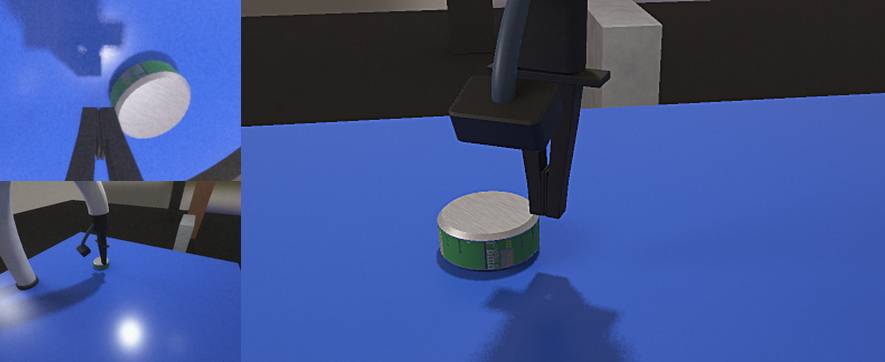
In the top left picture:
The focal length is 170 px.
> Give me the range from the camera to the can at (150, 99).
Around 0.155 m.
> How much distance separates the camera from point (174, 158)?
The depth is 0.299 m.
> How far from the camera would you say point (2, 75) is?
Maybe 0.147 m.
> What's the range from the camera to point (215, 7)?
Around 0.157 m.
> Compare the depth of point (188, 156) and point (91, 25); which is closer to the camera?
Point (91, 25) is closer.
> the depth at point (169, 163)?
Somewhere near 0.305 m.
